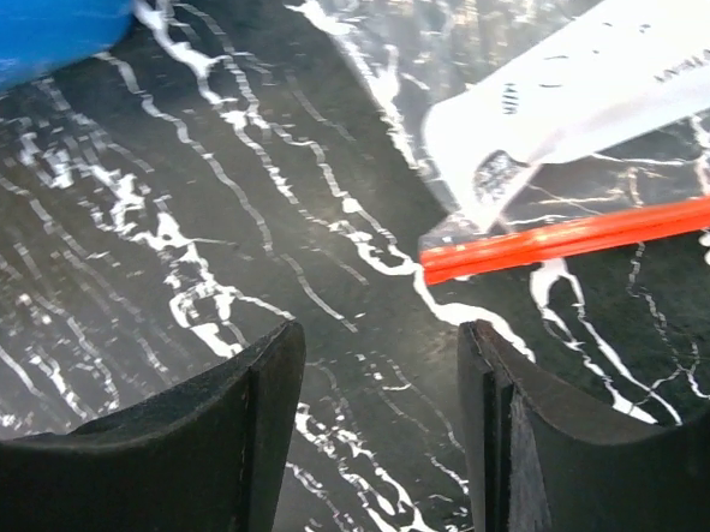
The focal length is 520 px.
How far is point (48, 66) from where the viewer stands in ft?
0.87

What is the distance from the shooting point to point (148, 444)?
0.06 meters

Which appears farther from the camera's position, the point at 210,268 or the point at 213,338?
the point at 213,338

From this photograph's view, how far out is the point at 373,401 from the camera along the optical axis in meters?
0.28

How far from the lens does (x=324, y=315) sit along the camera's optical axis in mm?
275

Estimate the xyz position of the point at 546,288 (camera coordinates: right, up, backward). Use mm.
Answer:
(80, -10, -210)

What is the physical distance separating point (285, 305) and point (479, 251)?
13.1 centimetres

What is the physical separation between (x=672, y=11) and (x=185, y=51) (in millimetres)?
204

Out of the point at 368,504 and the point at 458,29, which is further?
the point at 368,504

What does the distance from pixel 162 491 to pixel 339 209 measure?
19.0 cm

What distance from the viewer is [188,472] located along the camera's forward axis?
70 mm

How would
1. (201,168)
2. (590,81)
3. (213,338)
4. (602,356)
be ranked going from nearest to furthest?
(590,81) → (602,356) → (201,168) → (213,338)

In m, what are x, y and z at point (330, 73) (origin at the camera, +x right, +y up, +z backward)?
(-0.009, 0.080, -0.220)

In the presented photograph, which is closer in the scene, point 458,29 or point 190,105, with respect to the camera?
point 458,29

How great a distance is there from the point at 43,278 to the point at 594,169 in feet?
1.22

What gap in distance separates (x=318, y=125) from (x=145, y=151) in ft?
0.37

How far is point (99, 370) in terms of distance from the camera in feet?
1.33

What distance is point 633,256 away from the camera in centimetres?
18.8

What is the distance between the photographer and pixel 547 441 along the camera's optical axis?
0.06 meters

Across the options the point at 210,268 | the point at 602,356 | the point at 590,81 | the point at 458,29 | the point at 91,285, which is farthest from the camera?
the point at 91,285

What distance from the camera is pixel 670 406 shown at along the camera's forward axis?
0.666ft

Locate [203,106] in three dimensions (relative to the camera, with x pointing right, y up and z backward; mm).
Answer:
(-72, 77, -259)

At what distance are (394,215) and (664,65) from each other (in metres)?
0.12
